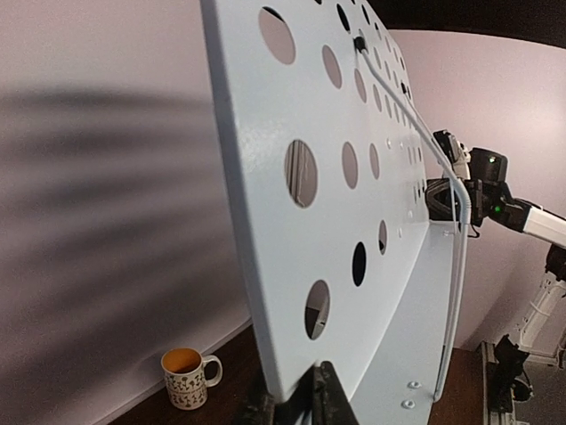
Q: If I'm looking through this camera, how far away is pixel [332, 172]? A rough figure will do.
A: Close to 11 centimeters.
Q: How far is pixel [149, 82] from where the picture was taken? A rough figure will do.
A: That's 50 centimeters.
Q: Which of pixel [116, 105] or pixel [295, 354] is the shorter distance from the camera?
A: Going with pixel [295, 354].
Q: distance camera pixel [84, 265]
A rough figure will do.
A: About 44 centimeters from the camera.
